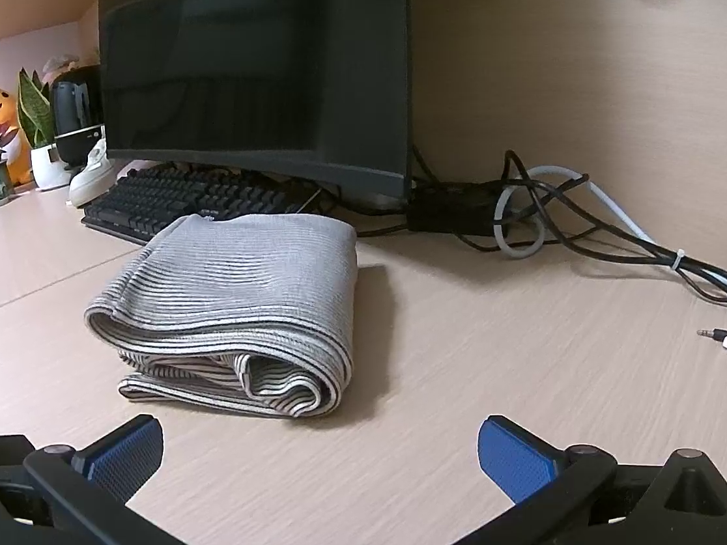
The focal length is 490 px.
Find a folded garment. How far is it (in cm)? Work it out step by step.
Position in the image: (242, 307)
Endpoints: (88, 306), (353, 318)
Span in pixels = √((353 − 88)² + (318 − 306)²) = 265 px
Real span ≈ 15.9 cm
Depth = focal length × real span ÷ span in pixels = 490 × 15.9 ÷ 265 = 29.4 cm
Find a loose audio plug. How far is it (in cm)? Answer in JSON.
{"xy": [724, 339], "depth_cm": 26.5}
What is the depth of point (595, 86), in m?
0.364
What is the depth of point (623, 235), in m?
0.358
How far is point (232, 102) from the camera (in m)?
0.479
